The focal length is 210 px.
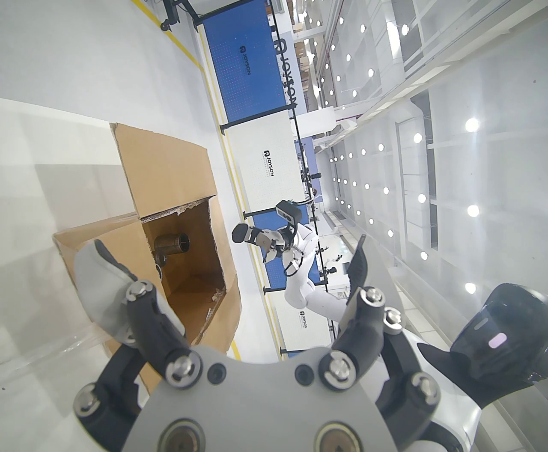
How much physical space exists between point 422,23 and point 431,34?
1.115ft

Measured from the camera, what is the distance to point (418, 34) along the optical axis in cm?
370.4

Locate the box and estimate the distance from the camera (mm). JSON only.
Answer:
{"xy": [166, 170], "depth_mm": 326}

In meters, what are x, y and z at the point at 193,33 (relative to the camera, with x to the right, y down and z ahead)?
(-0.946, -2.713, 2.667)

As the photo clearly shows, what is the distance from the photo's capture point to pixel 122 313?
80 mm

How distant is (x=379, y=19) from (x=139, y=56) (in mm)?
5733

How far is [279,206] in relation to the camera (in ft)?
1.693

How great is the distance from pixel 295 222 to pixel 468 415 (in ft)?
1.683

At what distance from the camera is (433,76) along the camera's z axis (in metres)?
3.744

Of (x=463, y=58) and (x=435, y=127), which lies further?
(x=435, y=127)

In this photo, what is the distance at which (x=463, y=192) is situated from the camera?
149.05 inches

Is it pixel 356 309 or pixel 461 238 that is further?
pixel 461 238

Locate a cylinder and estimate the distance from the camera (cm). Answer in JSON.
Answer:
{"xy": [171, 243], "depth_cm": 48.8}

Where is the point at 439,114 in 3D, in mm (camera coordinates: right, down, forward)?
(3670, -2383, 3989)

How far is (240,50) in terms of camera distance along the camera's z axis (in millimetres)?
2757

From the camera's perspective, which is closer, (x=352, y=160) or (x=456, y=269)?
(x=456, y=269)

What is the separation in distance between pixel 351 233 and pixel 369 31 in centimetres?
570.0

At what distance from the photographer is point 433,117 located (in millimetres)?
4130

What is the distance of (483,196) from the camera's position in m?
3.413
